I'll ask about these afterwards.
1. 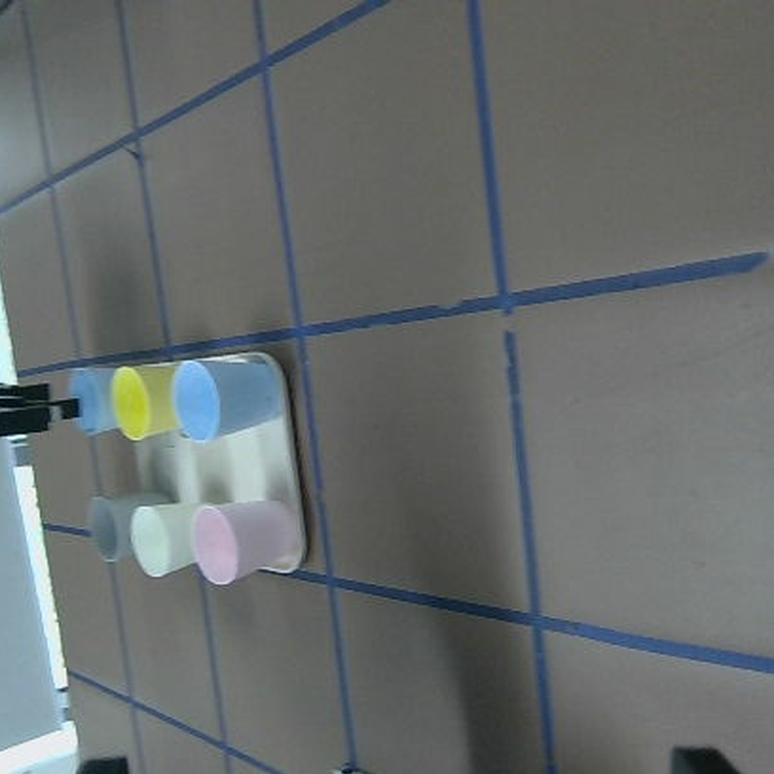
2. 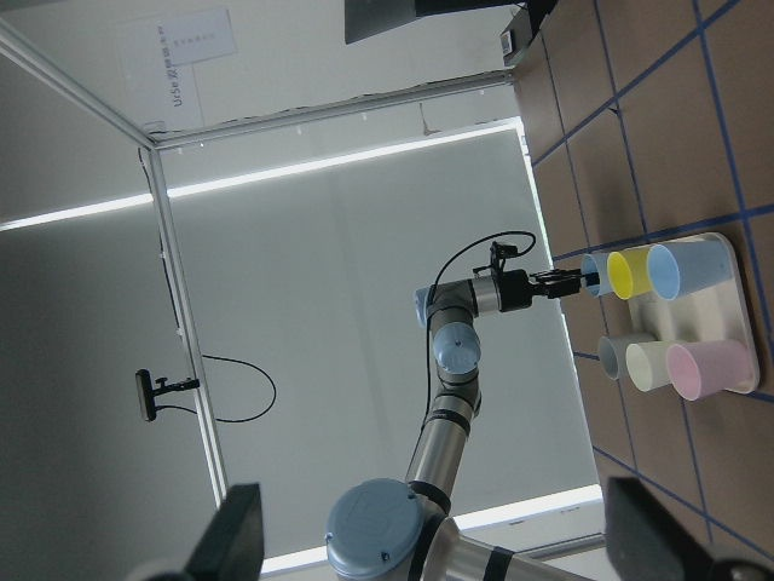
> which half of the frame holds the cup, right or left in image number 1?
left
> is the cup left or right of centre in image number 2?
right
